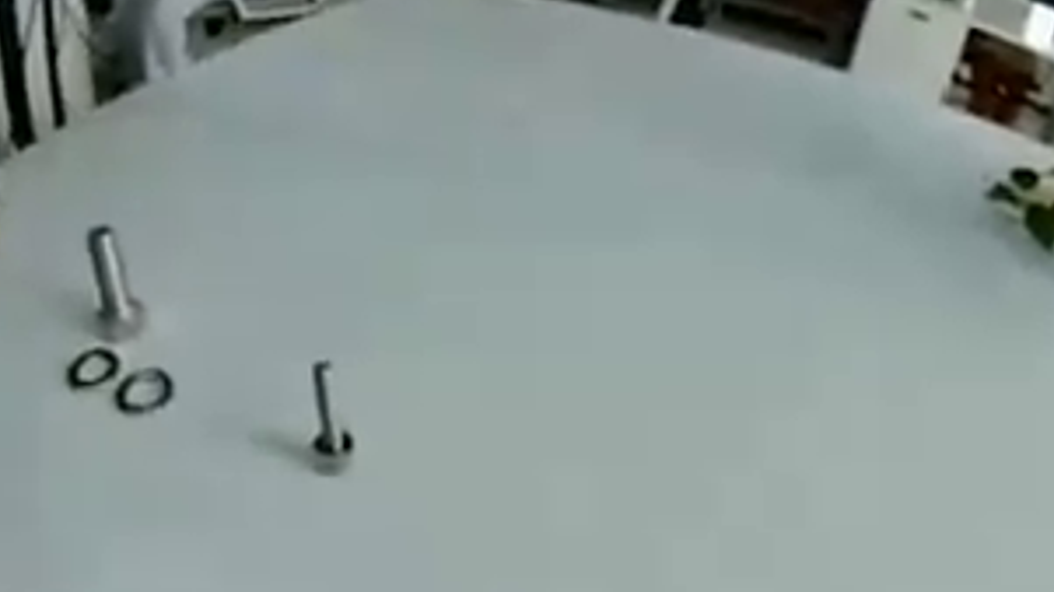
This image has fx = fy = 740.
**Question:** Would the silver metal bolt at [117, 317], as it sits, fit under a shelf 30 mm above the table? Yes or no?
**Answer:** No

